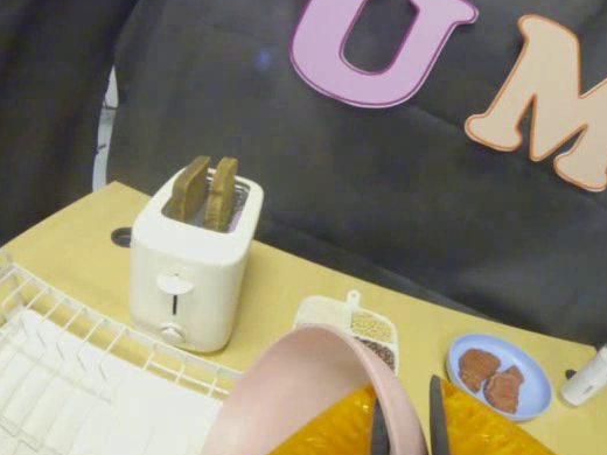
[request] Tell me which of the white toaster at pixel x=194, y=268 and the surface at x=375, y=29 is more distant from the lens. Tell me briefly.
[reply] The surface at x=375, y=29 is the more distant one.
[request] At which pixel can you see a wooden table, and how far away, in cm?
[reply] x=292, y=286, 62 centimetres
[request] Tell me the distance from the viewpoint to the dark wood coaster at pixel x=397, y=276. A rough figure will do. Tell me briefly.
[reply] There isn't a dark wood coaster in this view.
